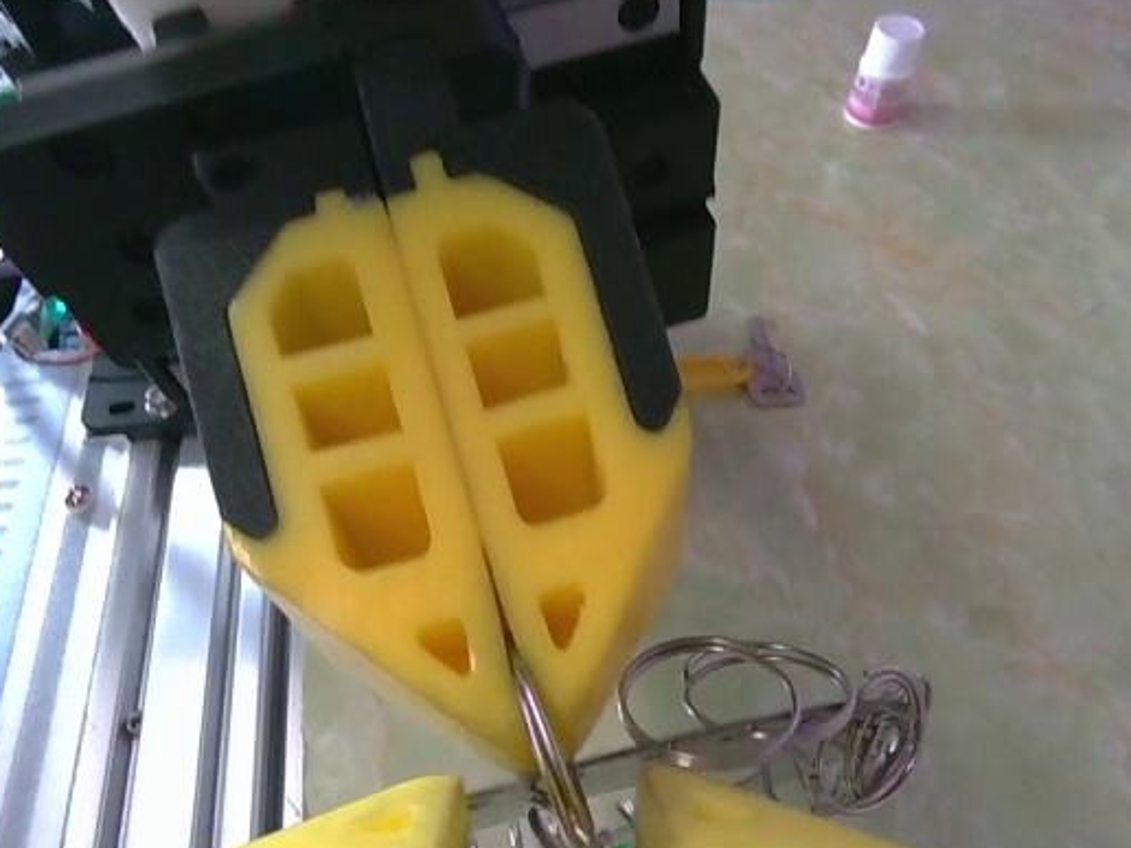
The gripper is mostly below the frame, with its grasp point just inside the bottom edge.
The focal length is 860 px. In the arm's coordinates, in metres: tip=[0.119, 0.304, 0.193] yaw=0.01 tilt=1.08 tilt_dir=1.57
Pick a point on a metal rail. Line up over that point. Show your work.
Metal rail: pixel (158, 610)
Where the gripper would land: (552, 813)
Error right in the picture ~ -0.139 m
Error up in the picture ~ 0.123 m
Picture right, in the arm's axes = (cos(yaw), sin(yaw)) = (cos(0.01), sin(0.01)) = (1.000, 0.010)
Picture up, in the arm's axes = (-sin(yaw), cos(yaw)) = (-0.010, 1.000)
Move = error right * picture right + error up * picture up = -0.139 * (1.000, 0.010) + 0.123 * (-0.010, 1.000) = (-0.140, 0.122) m
Goal = tip + move = (0.119, 0.304) + (-0.140, 0.122) = (-0.021, 0.426) m
Length of the move = sqrt((-0.140)**2 + 0.122**2) = 0.186 m
Already lined up (within 0.02 m)? 0.186 >= 0.02, so no
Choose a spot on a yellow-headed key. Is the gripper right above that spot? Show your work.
Yellow-headed key: pixel (724, 375)
Where the gripper would land: (552, 813)
Error right in the picture ~ 0.079 m
Error up in the picture ~ 0.225 m
Picture right, in the arm's axes = (cos(yaw), sin(yaw)) = (cos(0.01), sin(0.01)) = (1.000, 0.010)
Picture up, in the arm's axes = (-sin(yaw), cos(yaw)) = (-0.010, 1.000)
Move = error right * picture right + error up * picture up = 0.079 * (1.000, 0.010) + 0.225 * (-0.010, 1.000) = (0.077, 0.226) m
Goal = tip + move = (0.119, 0.304) + (0.077, 0.226) = (0.196, 0.530) m
Length of the move = sqrt(0.077**2 + 0.226**2) = 0.239 m
Lined up (within 0.02 m)? 0.239 >= 0.02, so no
